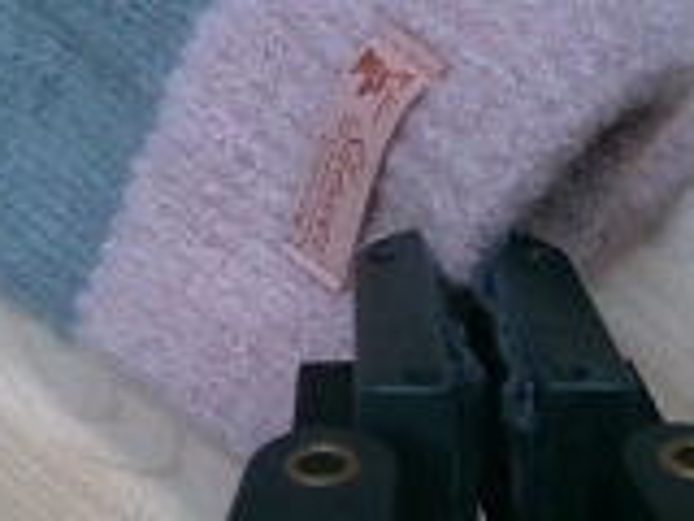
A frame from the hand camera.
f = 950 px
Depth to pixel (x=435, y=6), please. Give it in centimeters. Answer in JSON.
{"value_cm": 10.0}
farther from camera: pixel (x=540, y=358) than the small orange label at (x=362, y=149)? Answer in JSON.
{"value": false}
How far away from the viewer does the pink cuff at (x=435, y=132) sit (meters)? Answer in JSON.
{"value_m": 0.096}
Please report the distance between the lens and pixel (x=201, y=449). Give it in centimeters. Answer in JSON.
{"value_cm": 14.8}
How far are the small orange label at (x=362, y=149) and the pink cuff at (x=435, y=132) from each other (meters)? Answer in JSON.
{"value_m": 0.008}
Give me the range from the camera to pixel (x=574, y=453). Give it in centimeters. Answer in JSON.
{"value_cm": 7.5}
